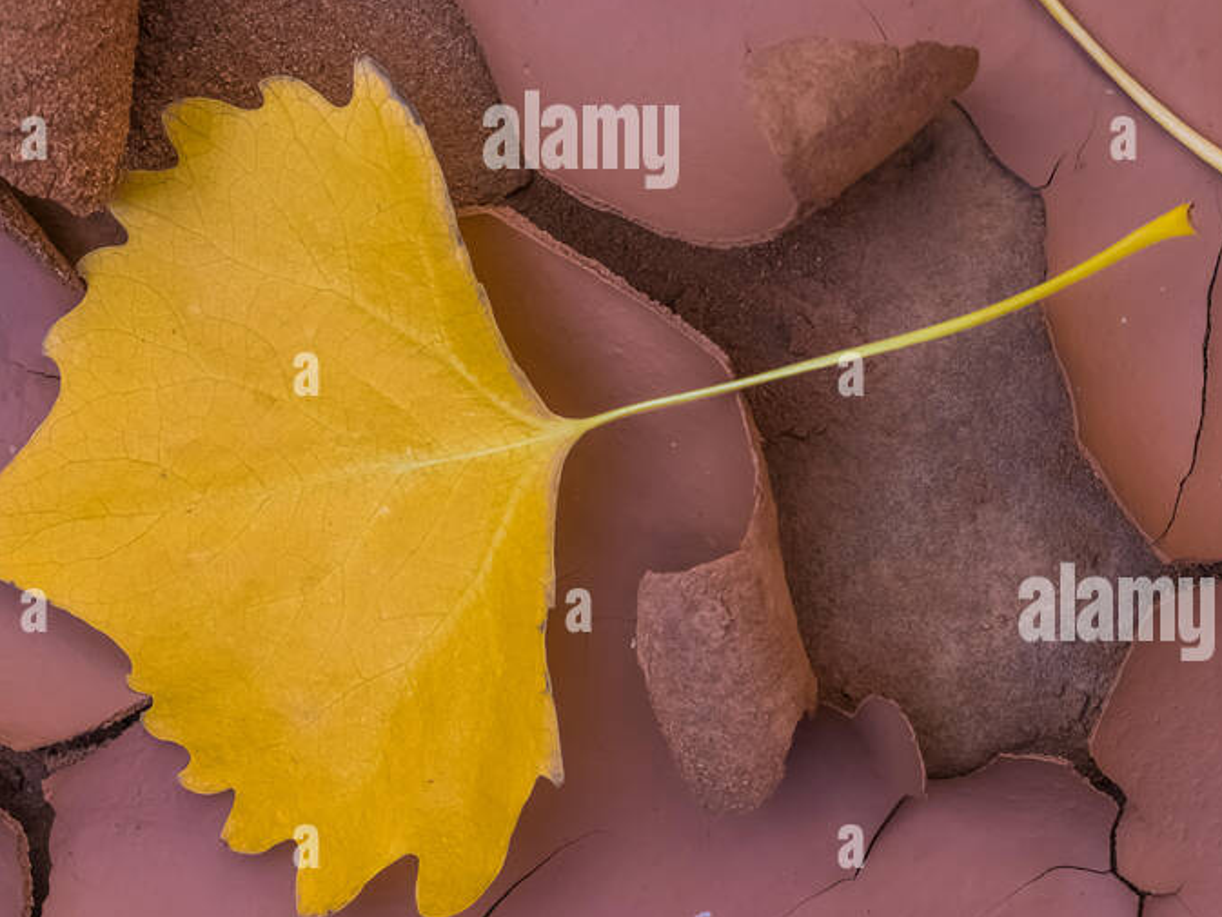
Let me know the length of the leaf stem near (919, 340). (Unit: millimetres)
50 mm
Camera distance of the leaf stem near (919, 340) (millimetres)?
185 mm
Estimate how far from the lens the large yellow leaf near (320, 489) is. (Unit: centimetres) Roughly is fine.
18 cm
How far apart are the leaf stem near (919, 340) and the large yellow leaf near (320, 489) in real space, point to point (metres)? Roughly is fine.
0.05 m
